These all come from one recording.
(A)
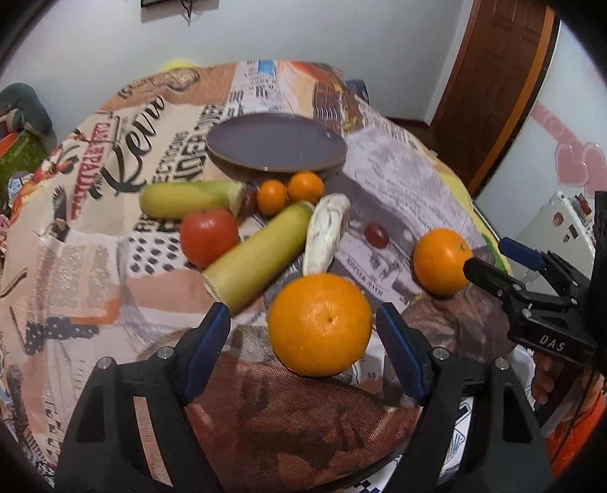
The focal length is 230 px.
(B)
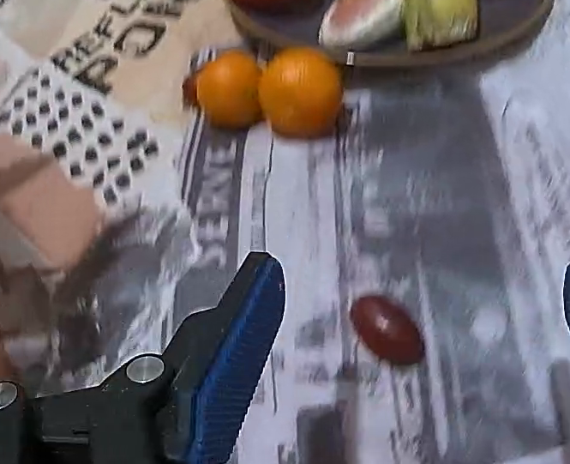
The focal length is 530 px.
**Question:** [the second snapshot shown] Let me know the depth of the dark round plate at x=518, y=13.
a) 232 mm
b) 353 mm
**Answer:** a) 232 mm

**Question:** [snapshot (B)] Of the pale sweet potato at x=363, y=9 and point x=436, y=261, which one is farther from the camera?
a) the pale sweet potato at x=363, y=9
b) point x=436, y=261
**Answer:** a) the pale sweet potato at x=363, y=9

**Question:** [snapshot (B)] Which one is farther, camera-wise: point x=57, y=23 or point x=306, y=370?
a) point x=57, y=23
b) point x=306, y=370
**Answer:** a) point x=57, y=23

